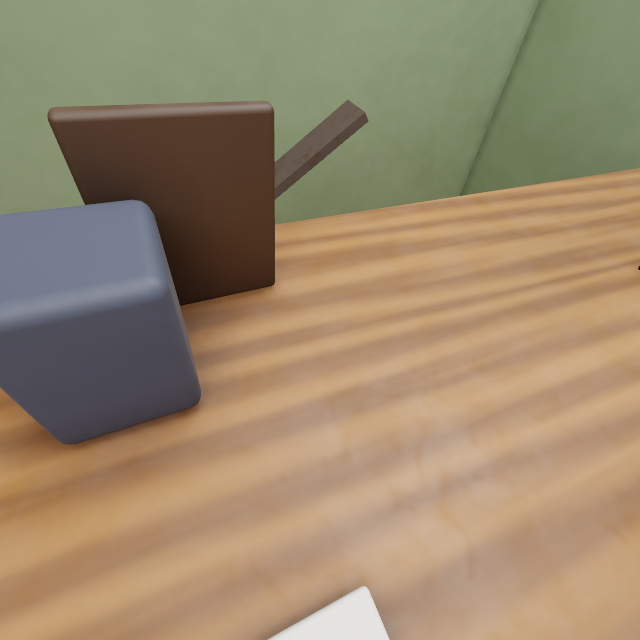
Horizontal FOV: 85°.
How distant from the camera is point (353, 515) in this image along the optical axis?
0.214 meters

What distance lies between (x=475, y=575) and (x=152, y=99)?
1381 millimetres

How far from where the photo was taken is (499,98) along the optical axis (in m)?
1.626

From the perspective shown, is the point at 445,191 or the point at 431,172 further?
the point at 445,191

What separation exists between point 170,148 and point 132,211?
5.2cm

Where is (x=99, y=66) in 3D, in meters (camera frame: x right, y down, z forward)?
(-0.630, -0.725, 1.001)

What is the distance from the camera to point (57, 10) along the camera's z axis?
35.25 inches

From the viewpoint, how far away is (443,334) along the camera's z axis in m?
0.323

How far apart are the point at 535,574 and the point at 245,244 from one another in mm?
297

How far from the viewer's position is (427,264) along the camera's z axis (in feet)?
1.294

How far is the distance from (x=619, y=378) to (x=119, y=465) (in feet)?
1.313

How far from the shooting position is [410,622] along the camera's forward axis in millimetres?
182

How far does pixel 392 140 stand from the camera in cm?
155.6

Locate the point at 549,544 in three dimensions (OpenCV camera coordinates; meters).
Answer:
(0.139, 0.136, 0.213)

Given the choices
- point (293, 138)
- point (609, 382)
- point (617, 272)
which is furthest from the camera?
point (293, 138)

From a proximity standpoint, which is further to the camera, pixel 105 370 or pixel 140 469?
pixel 140 469

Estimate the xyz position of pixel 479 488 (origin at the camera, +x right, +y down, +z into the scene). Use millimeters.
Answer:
(105, 111, 231)

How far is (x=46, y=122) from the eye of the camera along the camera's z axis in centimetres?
104.0

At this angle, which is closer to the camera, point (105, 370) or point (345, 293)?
point (105, 370)

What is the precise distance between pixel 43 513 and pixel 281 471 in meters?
0.136

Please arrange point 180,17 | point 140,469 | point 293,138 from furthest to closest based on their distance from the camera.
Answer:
1. point 293,138
2. point 180,17
3. point 140,469

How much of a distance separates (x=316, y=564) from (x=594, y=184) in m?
0.710

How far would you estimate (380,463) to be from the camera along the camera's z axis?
23.7cm
